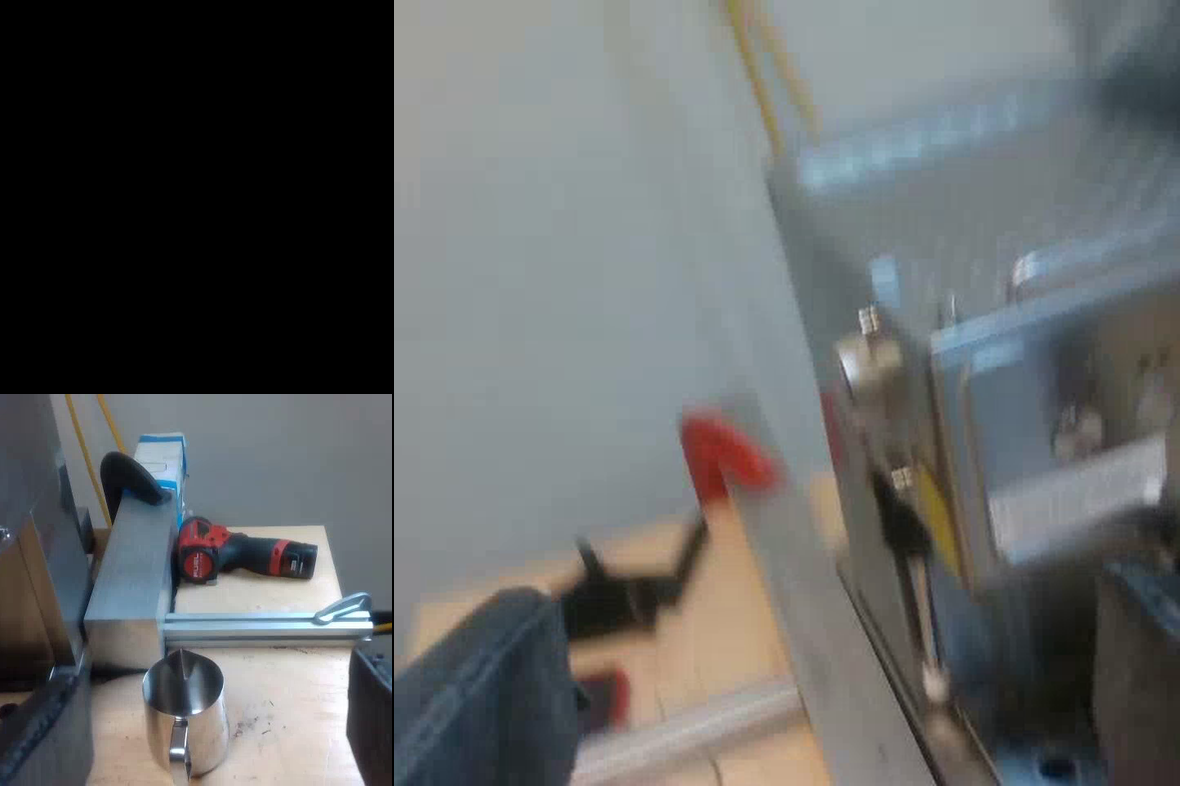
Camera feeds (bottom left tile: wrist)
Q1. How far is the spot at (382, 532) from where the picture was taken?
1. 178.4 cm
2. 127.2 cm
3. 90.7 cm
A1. 2. 127.2 cm

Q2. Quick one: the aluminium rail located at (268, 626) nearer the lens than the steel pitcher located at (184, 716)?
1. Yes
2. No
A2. 2. No

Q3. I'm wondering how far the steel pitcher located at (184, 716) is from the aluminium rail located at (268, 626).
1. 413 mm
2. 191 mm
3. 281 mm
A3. 2. 191 mm

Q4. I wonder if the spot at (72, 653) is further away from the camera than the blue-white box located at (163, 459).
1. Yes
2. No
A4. 2. No

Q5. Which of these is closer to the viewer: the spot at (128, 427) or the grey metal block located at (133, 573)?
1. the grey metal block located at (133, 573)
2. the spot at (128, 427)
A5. 1. the grey metal block located at (133, 573)

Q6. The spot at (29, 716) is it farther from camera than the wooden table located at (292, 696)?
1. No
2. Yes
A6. 1. No

